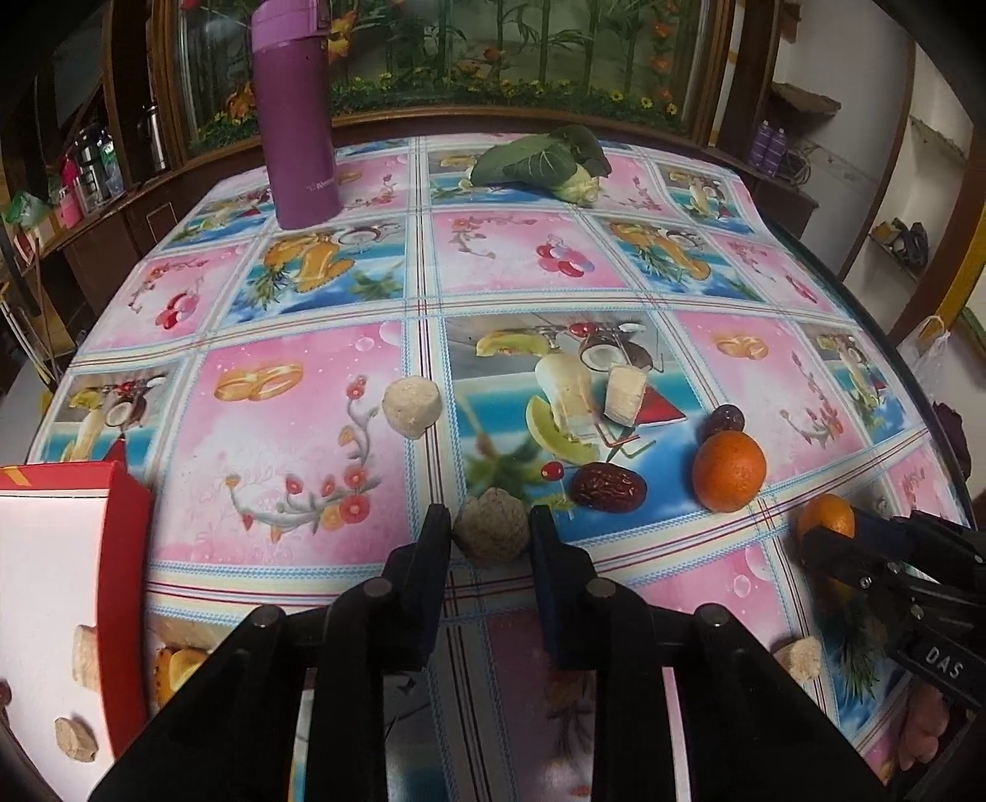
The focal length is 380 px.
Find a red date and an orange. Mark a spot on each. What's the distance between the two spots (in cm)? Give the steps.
Red date: pixel (601, 485), depth ≈ 13.0 cm
Orange: pixel (731, 463), depth ≈ 12.3 cm
Difference across the image ≈ 5.3 cm
Depth difference = 13.0 − 12.3 = 0.7 cm
Total distance = √(difference across the image² + depth difference²) = √(5.3² + 0.7²) = 5.3 cm
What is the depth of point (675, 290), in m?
0.236
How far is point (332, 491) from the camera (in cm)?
13.6
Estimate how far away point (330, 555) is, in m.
0.121
